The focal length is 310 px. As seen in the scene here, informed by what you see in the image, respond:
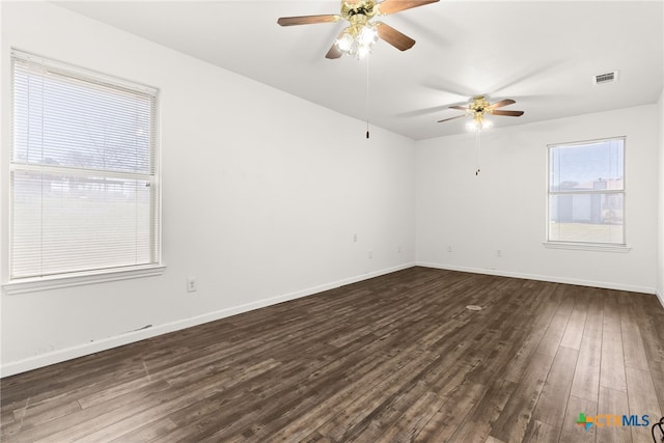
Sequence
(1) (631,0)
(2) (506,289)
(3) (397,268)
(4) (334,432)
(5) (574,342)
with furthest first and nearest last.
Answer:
(3) (397,268) → (2) (506,289) → (5) (574,342) → (1) (631,0) → (4) (334,432)

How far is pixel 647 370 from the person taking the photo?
90.7 inches

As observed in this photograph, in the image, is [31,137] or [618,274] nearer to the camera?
[31,137]

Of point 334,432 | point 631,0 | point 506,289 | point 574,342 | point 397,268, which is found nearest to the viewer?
point 334,432

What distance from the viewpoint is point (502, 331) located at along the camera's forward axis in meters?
3.05

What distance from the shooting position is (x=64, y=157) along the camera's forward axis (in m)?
2.46

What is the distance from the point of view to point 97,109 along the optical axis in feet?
8.57

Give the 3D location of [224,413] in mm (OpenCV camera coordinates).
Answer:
(-628, 1122, 1798)

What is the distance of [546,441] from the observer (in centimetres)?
158

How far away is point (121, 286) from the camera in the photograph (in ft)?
8.87

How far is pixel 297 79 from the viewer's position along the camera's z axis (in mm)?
3637

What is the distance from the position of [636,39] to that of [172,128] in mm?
4333

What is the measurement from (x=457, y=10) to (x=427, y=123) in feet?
10.6

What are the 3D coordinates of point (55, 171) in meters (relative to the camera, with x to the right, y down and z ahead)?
(-2.16, -0.39, 2.41)

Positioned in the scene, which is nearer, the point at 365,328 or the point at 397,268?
the point at 365,328

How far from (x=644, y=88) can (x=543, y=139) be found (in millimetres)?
1483

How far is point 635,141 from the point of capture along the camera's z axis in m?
4.57

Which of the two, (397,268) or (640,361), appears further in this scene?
(397,268)

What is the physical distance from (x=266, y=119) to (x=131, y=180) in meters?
1.68

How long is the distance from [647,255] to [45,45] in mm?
7387

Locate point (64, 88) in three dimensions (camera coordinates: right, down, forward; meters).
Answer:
(-2.14, -1.06, 2.46)

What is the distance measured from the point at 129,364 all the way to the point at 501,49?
4.25 meters

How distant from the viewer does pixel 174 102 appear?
9.86 ft
